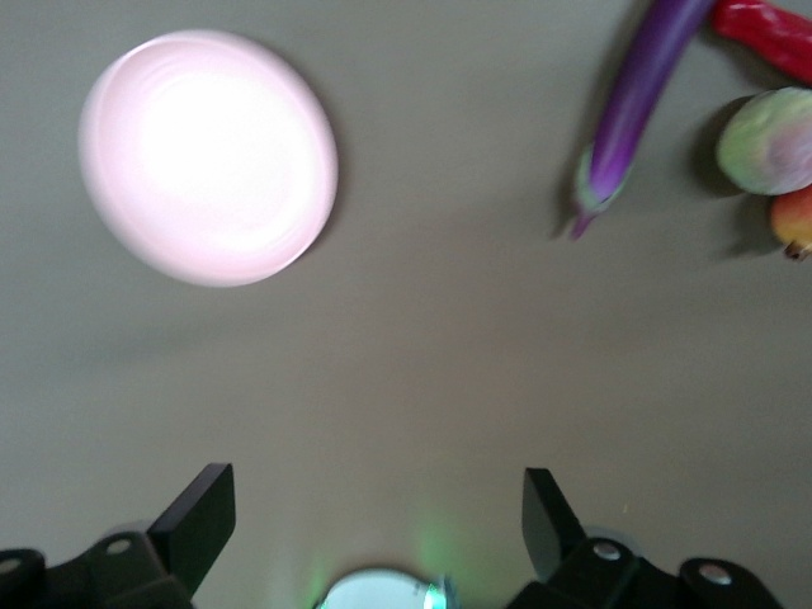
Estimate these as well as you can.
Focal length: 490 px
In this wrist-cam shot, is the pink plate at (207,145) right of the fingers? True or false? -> False.
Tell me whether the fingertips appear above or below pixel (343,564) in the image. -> Above.
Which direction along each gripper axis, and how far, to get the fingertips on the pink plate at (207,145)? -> Left by 159 mm; up by 178 mm; forward by 260 mm.
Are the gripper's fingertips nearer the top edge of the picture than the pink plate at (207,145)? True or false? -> False.
